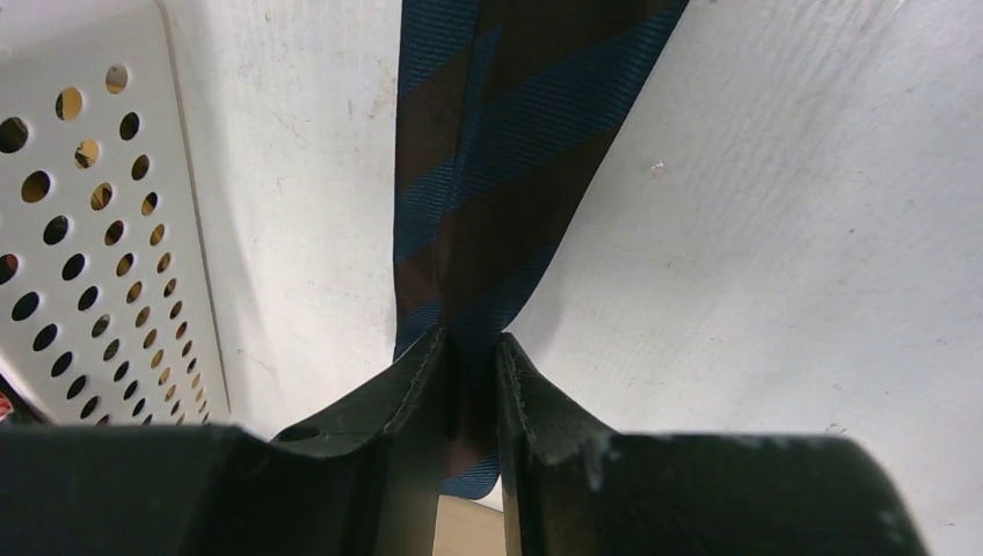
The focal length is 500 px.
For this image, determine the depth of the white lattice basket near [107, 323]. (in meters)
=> 0.163 m
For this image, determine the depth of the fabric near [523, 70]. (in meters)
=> 0.117 m
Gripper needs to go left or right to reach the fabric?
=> right
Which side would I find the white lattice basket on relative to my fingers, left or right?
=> left
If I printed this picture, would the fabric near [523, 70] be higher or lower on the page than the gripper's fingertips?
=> higher
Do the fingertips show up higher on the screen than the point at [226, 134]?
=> no
